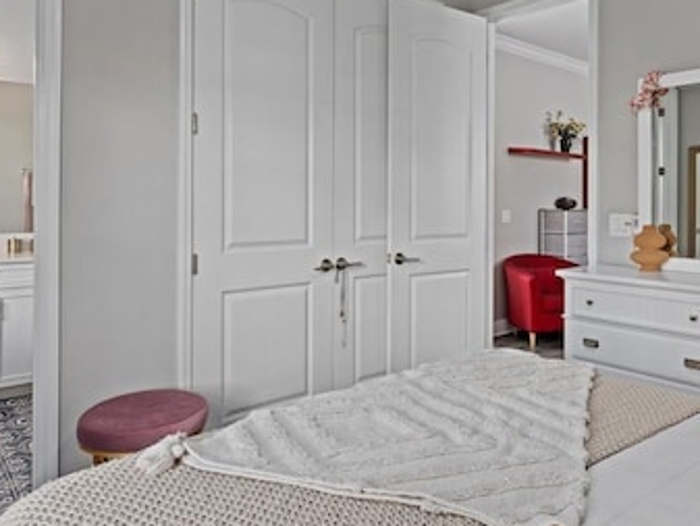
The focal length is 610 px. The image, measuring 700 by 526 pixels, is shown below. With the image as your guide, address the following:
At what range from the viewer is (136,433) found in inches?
85.2

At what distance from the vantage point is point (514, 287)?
504 centimetres

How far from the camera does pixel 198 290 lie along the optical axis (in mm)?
2743

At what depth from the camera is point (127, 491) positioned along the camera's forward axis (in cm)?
116

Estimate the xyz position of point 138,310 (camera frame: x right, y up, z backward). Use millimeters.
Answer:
(-861, -187, -2607)

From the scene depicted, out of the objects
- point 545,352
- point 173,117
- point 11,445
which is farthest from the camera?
point 545,352

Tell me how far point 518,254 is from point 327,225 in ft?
9.62

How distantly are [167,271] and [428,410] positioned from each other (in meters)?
1.54

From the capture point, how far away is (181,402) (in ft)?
7.92

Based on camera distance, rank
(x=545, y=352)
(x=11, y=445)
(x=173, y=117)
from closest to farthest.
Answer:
(x=173, y=117) < (x=11, y=445) < (x=545, y=352)

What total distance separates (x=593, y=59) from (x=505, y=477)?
8.64 ft

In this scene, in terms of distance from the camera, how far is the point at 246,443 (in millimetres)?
1345

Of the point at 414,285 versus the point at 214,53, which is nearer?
the point at 214,53

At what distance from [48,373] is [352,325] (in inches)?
55.7

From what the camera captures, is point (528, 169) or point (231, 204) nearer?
point (231, 204)

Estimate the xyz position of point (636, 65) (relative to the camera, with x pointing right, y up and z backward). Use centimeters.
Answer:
(147, 101, -291)

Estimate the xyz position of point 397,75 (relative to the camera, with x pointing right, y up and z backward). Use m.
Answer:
(0.27, 1.04, -3.27)

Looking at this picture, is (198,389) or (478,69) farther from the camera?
(478,69)

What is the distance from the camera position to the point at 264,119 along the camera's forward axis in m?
2.85

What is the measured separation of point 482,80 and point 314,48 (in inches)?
48.3

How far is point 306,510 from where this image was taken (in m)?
1.07

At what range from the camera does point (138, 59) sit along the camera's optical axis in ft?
8.27

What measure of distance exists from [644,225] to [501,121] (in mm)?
2666
